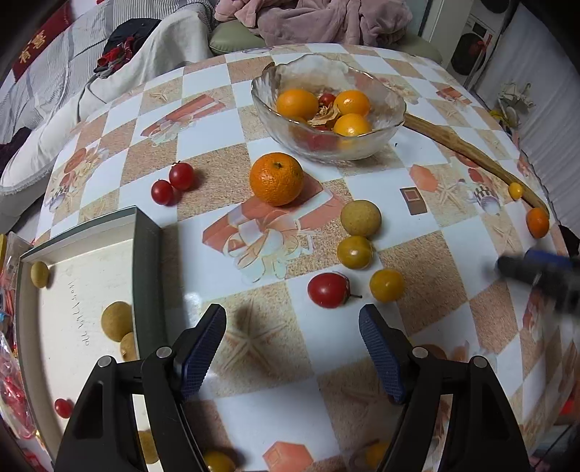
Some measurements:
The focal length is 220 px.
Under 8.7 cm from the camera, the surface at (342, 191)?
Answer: No
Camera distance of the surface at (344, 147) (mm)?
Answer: It's roughly 138 mm from the lens.
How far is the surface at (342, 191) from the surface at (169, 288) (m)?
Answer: My estimate is 0.144 m.
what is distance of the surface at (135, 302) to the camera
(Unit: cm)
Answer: 10.3 cm from the camera.
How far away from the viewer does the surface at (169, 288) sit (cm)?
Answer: 13.6 cm, roughly.
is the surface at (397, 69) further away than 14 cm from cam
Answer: Yes
